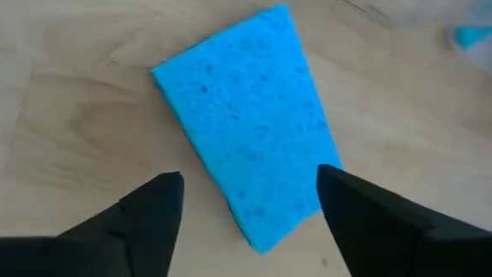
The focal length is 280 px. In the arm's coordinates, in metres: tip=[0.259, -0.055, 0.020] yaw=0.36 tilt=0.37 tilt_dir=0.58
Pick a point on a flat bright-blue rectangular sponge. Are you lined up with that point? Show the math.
Flat bright-blue rectangular sponge: pixel (247, 118)
Where the gripper would land: (231, 159)
Error right in the picture ≈ 0.008 m
Error up in the picture ≈ 0.018 m
Picture right, in the arm's axes = (cos(yaw), sin(yaw)) = (cos(0.36), sin(0.36)) = (0.936, 0.352)
Picture up, in the arm's axes = (-sin(yaw), cos(yaw)) = (-0.352, 0.936)
Move = error right × picture right + error up × picture up = 0.008 × (0.936, 0.352) + 0.018 × (-0.352, 0.936) = (0.001, 0.020) m
Target = tip + move = (0.259, -0.055) + (0.001, 0.020) = (0.260, -0.035) m
Distance to move = √(0.001² + 0.020²) = 0.02002 m
Lined up (within 0.02 m)? 0.02002 ≥ 0.02, so no
